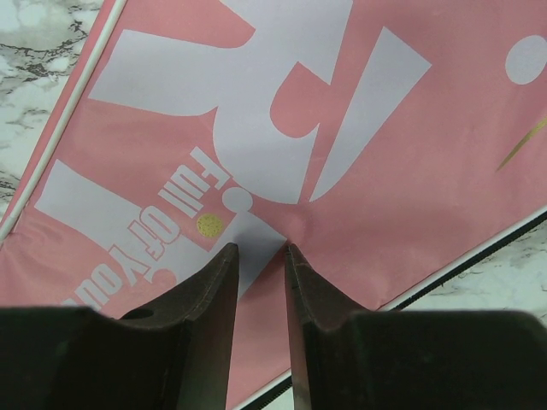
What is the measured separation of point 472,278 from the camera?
187mm

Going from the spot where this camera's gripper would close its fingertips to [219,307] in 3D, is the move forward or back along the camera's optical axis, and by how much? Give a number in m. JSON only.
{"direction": "back", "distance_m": 0.052}

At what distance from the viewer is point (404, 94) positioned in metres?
0.135

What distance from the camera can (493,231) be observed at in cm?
15.0

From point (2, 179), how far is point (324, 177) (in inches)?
6.08

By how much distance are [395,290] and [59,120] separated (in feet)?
0.572

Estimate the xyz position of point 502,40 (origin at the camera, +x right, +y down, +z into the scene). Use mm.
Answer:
(88, -66, 129)

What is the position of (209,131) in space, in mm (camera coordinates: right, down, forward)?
(-28, -33, 144)

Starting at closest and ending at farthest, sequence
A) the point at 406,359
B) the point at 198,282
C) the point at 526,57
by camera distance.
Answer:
the point at 406,359 < the point at 198,282 < the point at 526,57

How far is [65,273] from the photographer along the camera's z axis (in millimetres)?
168

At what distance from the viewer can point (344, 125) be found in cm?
13.9

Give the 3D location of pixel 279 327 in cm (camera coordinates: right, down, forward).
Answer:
(0.2, 5.8, 16.3)

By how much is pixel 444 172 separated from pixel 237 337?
123 mm

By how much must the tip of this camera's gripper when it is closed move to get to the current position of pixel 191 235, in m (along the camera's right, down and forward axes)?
(-0.033, -0.006, 0.007)

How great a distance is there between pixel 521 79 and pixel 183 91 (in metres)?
0.138

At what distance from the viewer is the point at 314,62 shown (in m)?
0.134

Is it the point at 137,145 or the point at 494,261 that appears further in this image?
the point at 494,261

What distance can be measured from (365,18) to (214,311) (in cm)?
11.9

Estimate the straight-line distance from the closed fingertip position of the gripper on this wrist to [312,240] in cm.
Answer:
2.3

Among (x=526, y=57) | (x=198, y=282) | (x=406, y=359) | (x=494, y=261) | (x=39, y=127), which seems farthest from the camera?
(x=494, y=261)

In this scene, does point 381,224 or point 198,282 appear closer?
point 198,282

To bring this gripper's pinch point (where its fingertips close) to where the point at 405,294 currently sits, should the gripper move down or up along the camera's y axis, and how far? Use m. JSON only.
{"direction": "down", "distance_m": 0.022}

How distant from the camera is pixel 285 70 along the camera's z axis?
0.446 ft

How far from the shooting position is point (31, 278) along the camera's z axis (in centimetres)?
17.1

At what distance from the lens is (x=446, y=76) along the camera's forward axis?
0.133 metres

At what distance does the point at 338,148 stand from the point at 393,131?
24mm
